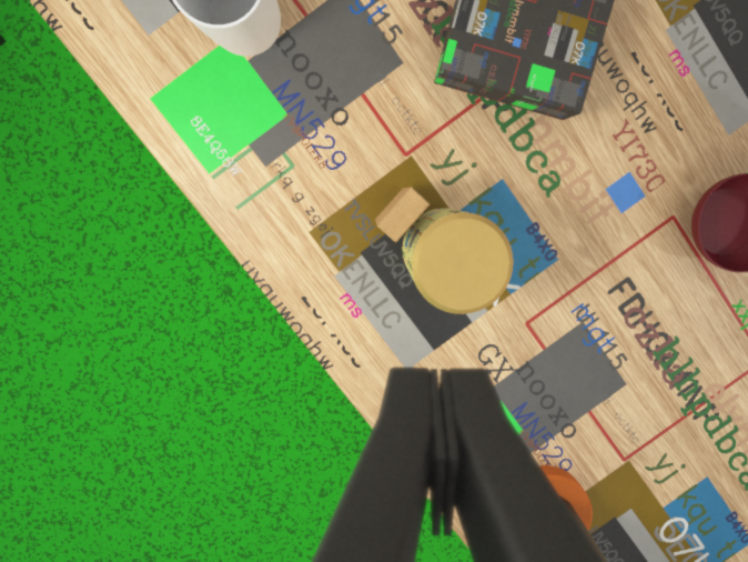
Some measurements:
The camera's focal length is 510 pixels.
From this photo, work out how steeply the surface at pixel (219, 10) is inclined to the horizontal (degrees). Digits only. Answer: 0
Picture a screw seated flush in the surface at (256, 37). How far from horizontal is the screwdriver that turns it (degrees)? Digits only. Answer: 2
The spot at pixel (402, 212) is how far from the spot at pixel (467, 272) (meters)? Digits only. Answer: 0.064
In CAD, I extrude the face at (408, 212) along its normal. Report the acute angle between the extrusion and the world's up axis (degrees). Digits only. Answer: 0
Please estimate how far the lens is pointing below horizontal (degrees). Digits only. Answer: 80
